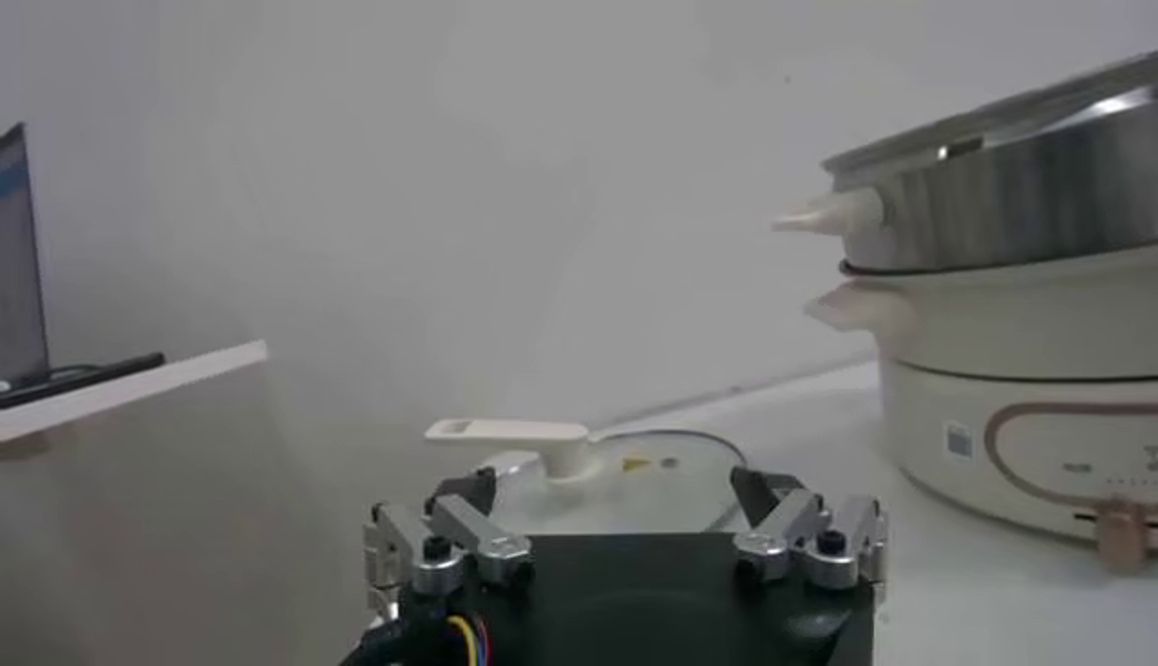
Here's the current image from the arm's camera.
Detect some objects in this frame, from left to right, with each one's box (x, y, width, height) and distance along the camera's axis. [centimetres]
1. laptop: [0, 125, 165, 284]; 55.8 cm
2. white electric cooker: [774, 54, 384, 518]; 27.2 cm
3. stainless steel steamer pot: [778, 52, 380, 221]; 24.5 cm

